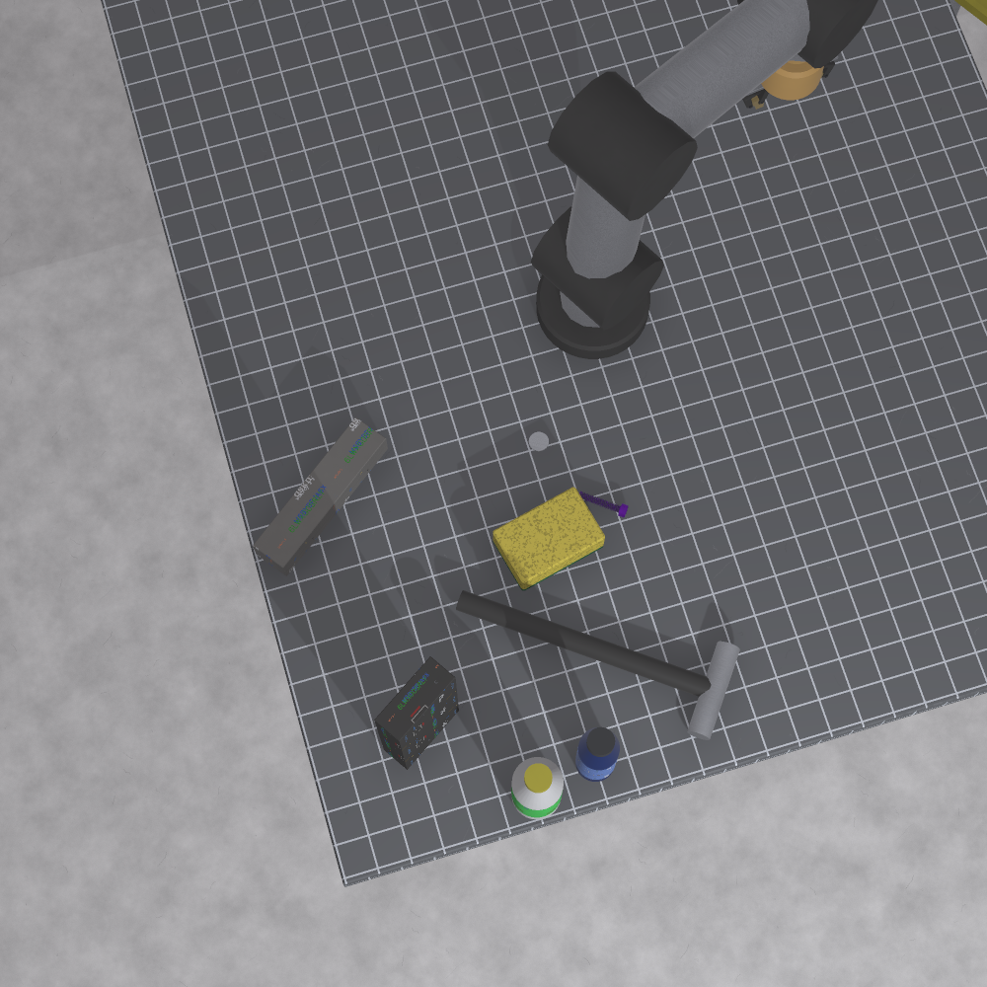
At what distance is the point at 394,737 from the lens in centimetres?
206.1

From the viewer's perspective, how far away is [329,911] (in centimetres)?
293.6

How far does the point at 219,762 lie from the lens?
300.2 centimetres

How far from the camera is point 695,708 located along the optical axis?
7.333 ft

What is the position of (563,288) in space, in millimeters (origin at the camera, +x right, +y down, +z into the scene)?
(79, -233, 2257)

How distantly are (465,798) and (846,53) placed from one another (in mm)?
1053

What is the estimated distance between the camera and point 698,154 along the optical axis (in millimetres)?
2456

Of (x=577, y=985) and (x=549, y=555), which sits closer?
(x=549, y=555)

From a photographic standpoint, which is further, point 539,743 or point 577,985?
point 577,985

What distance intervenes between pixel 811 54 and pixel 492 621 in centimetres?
71.9

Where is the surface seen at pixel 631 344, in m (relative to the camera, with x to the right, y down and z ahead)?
(0.165, -0.178, 2.375)

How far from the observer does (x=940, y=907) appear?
2935mm

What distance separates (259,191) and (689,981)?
1.316 meters

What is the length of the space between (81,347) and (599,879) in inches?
46.61

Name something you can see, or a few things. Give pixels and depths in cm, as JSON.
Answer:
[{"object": "box", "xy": [417, 713], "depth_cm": 206.3}]

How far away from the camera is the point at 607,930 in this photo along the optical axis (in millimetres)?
2927

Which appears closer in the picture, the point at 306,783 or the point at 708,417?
the point at 708,417

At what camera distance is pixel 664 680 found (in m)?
2.239
